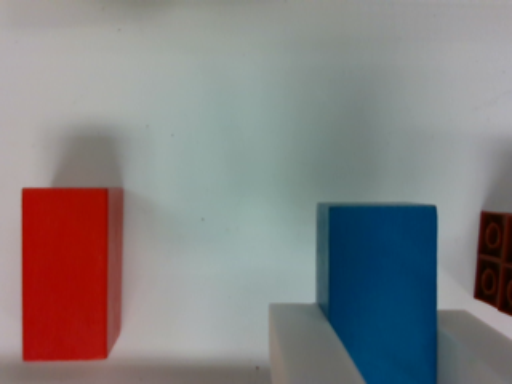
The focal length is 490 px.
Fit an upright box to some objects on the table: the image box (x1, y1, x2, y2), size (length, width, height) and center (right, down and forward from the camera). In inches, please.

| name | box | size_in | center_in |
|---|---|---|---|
| red block | [22, 189, 123, 360] | [2.2, 1.1, 1.1] | [-2.5, 1.1, 6.9] |

